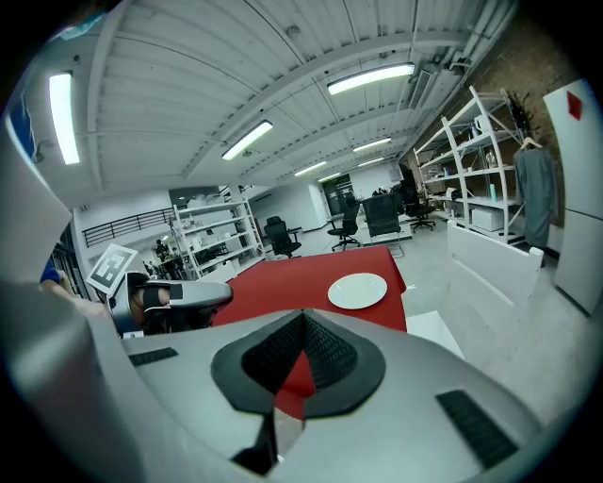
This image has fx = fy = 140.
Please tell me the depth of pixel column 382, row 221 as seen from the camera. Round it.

201 cm

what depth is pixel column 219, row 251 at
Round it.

472 cm

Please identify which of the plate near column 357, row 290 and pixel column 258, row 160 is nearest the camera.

The plate near column 357, row 290

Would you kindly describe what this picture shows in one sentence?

A wide-angle view from a gripper shows a table with a red covering and a white plate on it, in a bright room with office chairs, white shelves and a hanging garment.

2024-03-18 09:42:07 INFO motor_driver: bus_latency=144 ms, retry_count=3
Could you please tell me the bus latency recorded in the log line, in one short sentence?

The recorded bus latency is 144 ms.

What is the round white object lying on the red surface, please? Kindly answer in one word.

Plate

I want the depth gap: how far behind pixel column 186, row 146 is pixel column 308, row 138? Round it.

132 cm

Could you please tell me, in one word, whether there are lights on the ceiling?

Yes

